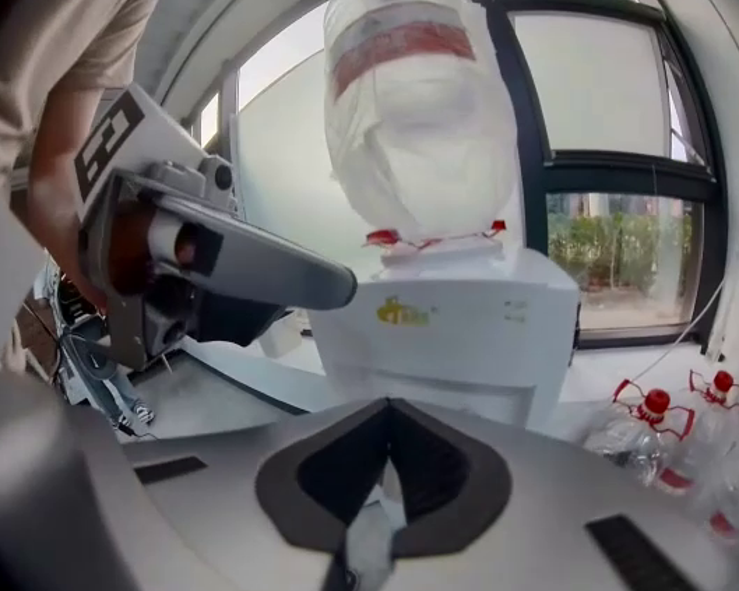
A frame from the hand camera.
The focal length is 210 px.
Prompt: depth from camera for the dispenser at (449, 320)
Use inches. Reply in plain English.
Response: 6.9 inches or so.

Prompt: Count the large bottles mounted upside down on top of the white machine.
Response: Just one.

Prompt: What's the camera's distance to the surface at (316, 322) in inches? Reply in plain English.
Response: Estimated at 10.8 inches.

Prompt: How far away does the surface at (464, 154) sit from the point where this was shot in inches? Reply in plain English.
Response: Close to 6.8 inches.

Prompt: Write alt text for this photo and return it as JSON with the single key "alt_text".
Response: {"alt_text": "Fisheye view past dark gripper jaws of a white water dispenser topped with a plastic-wrapped bottle, with a person's arm and a handheld device on the left and a window behind."}

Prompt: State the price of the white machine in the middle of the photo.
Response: Can't tell from the photo.

